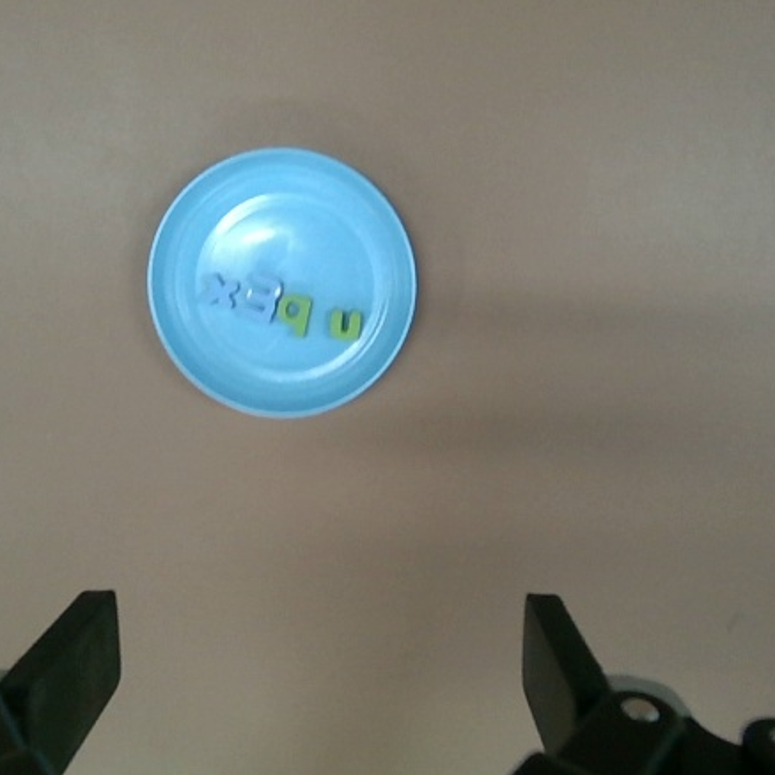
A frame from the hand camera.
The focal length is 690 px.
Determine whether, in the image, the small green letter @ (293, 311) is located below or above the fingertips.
Above

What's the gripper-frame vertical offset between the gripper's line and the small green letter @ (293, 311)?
Up by 0.077 metres

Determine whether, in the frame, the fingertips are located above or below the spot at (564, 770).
Above

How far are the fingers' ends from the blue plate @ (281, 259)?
Around 0.400 metres

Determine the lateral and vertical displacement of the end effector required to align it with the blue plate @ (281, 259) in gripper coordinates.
Left by 0.054 metres; up by 0.117 metres

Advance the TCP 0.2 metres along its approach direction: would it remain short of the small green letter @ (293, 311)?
Yes

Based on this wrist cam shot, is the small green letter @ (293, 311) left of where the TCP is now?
Yes

